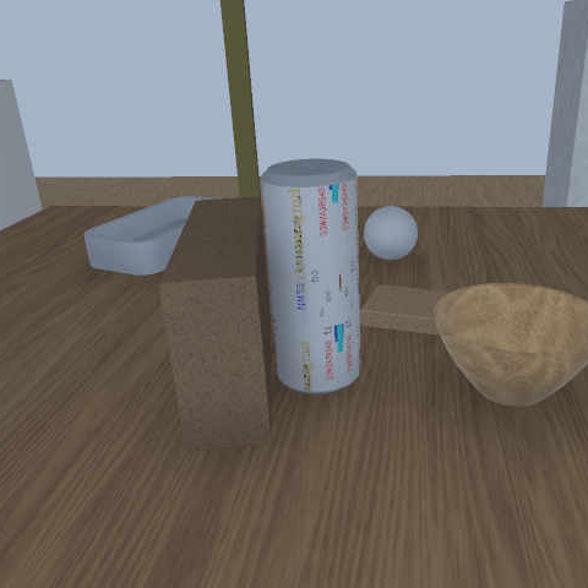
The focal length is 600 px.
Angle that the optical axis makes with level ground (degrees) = 23
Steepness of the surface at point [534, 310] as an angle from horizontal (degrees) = 66
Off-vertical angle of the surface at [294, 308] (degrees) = 0
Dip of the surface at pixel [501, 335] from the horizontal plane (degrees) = 57
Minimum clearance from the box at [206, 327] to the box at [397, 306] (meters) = 0.066
